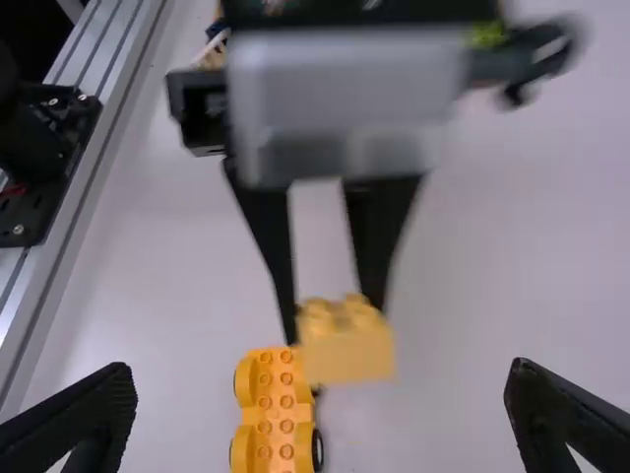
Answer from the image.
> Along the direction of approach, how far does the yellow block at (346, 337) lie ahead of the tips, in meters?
Looks like 0.038 m.
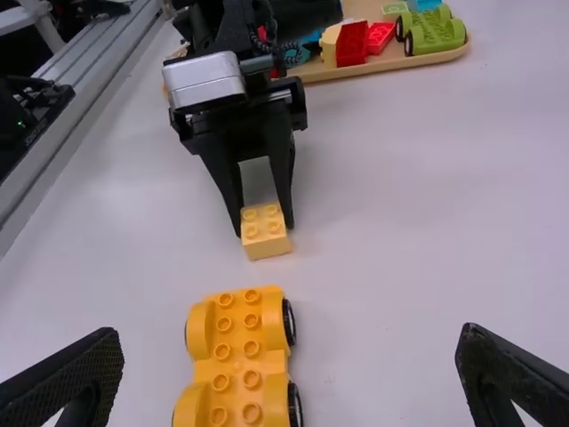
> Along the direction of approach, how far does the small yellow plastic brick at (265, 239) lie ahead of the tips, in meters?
Looks like 0.141 m.
